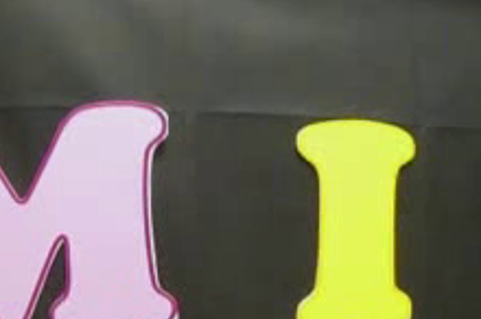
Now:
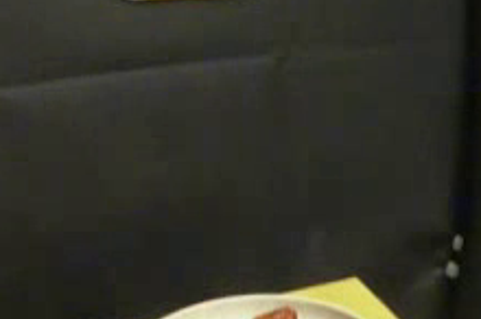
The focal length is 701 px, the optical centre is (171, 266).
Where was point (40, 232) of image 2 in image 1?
out of view
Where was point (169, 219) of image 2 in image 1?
out of view
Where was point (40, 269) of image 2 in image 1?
out of view
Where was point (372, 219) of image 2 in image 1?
out of view
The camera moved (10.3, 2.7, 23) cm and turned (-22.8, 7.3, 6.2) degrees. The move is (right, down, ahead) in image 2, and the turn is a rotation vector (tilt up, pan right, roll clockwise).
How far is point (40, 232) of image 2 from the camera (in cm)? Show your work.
Match in image 1: out of view, so can't triangulate
Depth by eye ≈ 72.6 cm
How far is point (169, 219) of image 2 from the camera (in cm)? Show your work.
Match in image 1: out of view, so can't triangulate
Depth by eye ≈ 77.1 cm
